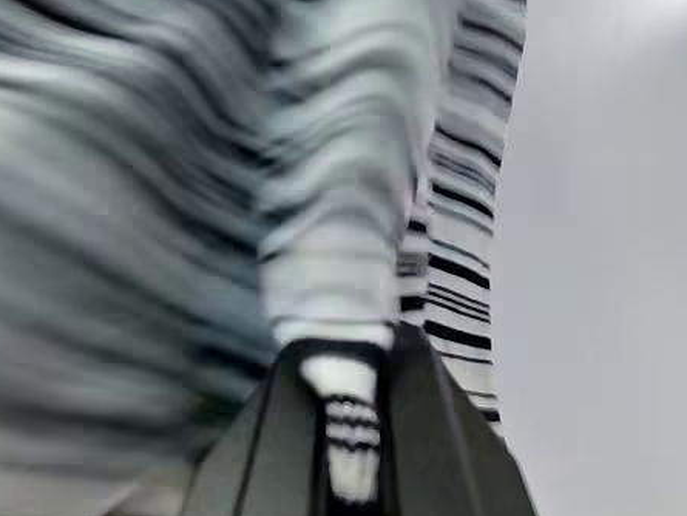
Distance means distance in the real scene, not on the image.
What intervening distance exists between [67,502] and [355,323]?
5.8 centimetres

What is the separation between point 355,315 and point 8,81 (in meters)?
0.077

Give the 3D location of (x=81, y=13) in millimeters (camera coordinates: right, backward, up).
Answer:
(-53, -100, 49)

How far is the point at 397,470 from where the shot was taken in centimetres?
6.0

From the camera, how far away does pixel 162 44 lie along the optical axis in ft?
0.338

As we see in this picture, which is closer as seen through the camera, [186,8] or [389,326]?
[389,326]

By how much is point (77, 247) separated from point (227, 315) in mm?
29

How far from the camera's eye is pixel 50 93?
9.2 cm

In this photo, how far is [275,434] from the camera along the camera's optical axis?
0.065 metres

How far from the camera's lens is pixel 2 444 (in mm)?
81

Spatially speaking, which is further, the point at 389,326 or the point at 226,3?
the point at 226,3

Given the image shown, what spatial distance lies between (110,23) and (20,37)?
1.6 centimetres

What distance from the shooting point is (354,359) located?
2.91 inches

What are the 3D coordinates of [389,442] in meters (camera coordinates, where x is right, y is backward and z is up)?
(0.006, -0.064, -0.026)

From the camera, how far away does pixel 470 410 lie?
66 mm

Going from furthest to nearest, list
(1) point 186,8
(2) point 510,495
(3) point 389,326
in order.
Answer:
(1) point 186,8
(3) point 389,326
(2) point 510,495

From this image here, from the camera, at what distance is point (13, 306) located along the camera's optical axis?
0.084m

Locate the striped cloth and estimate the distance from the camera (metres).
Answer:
(341, 419), 0.068 metres
